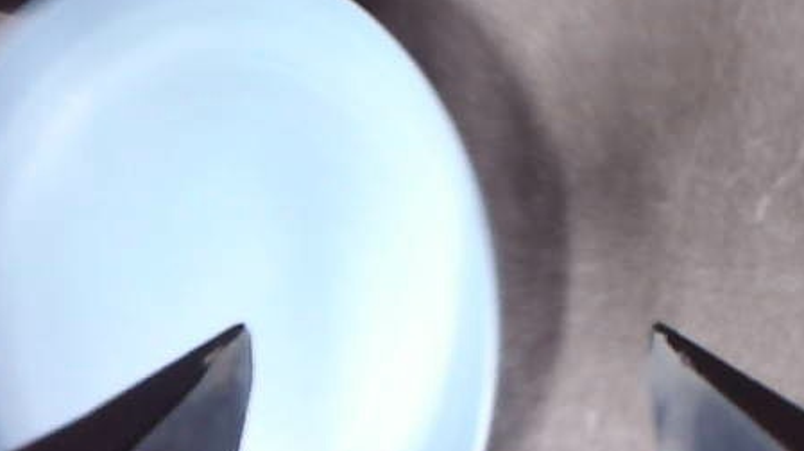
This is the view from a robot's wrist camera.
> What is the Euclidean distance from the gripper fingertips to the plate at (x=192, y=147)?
14.7 centimetres
